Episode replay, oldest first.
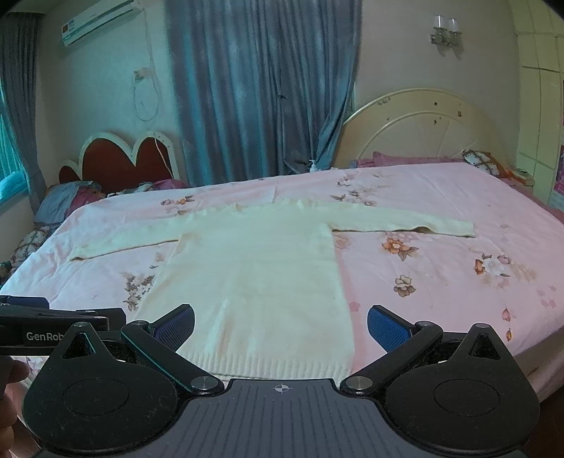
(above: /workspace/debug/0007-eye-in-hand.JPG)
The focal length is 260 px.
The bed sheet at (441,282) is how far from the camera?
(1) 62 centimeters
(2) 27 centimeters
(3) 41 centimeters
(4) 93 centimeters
(3) 41 centimeters
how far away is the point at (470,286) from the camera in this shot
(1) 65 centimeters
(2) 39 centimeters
(2) 39 centimeters
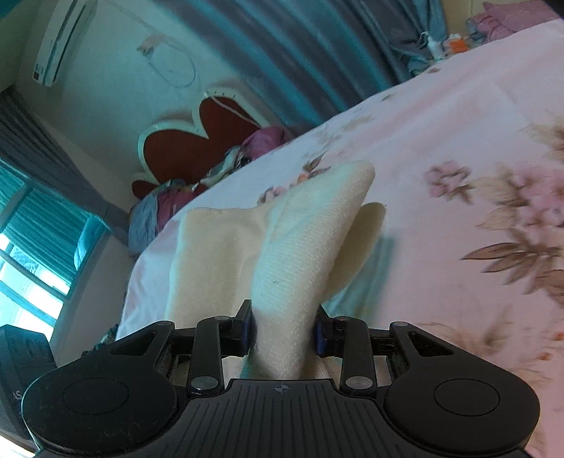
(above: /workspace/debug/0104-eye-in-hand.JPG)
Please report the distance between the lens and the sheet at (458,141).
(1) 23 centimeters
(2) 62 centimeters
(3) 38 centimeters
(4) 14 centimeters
(1) 23 centimeters
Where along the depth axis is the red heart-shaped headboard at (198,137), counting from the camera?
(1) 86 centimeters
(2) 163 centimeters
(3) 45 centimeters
(2) 163 centimeters
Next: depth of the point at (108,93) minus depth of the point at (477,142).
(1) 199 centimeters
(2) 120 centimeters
(2) 120 centimeters
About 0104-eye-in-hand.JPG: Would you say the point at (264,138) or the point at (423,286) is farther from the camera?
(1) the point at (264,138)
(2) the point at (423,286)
(1) the point at (264,138)
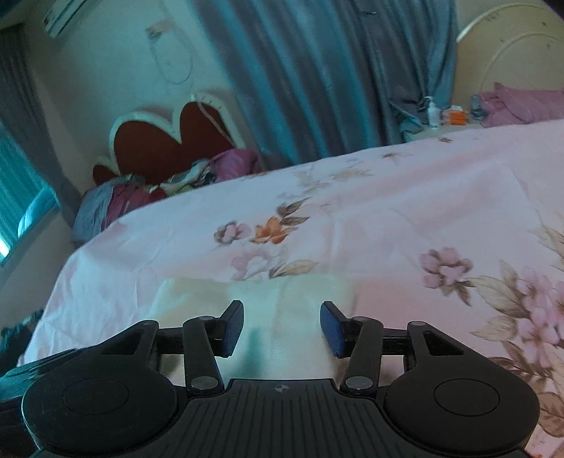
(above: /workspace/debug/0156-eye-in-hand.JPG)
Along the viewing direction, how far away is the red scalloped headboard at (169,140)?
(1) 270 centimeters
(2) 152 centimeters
(2) 152 centimeters
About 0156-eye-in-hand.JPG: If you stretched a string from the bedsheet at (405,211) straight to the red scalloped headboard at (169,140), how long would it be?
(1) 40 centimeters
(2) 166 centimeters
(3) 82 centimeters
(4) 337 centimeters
(2) 166 centimeters
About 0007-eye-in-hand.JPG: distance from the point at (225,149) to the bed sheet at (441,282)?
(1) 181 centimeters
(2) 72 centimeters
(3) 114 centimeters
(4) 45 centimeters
(1) 181 centimeters
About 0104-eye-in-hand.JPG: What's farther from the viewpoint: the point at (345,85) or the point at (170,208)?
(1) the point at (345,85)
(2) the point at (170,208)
(2) the point at (170,208)
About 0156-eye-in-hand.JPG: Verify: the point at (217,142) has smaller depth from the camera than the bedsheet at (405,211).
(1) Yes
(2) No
(2) No
